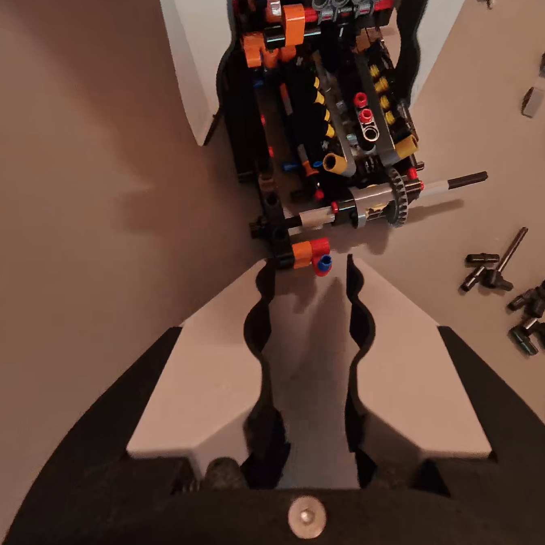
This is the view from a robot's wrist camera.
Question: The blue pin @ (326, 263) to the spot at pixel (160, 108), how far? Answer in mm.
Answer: Roughly 118 millimetres in a straight line.

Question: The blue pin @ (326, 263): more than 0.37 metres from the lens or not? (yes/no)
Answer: No.

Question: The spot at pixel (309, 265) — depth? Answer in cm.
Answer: Depth: 16.4 centimetres.

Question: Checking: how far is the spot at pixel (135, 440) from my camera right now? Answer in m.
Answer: About 0.066 metres.

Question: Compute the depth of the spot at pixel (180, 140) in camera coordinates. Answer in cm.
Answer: The camera is 17.7 centimetres from the spot at pixel (180, 140).

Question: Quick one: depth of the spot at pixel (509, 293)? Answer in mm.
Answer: I'd say 161 millimetres.

